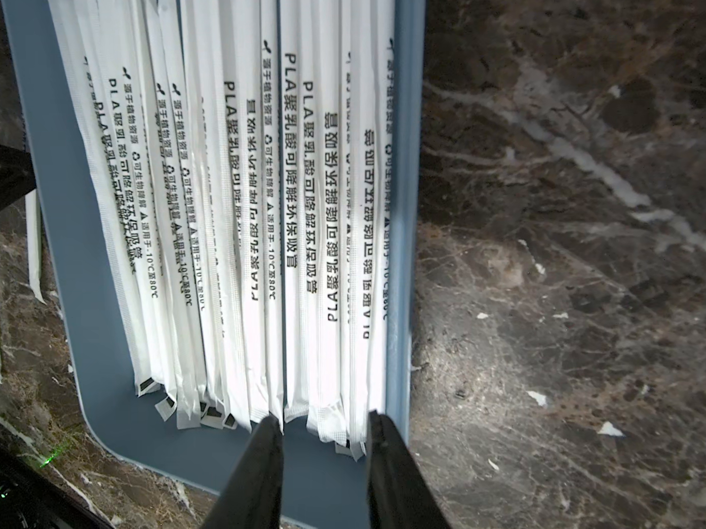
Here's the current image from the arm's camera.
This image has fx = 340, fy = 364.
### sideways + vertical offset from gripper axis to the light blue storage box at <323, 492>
0.1 centimeters right, then 9.5 centimeters down

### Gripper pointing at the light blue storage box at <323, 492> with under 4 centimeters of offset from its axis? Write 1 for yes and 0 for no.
0

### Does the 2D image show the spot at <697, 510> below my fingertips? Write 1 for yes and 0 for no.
1

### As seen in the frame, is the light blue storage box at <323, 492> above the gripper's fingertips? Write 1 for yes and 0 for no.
0

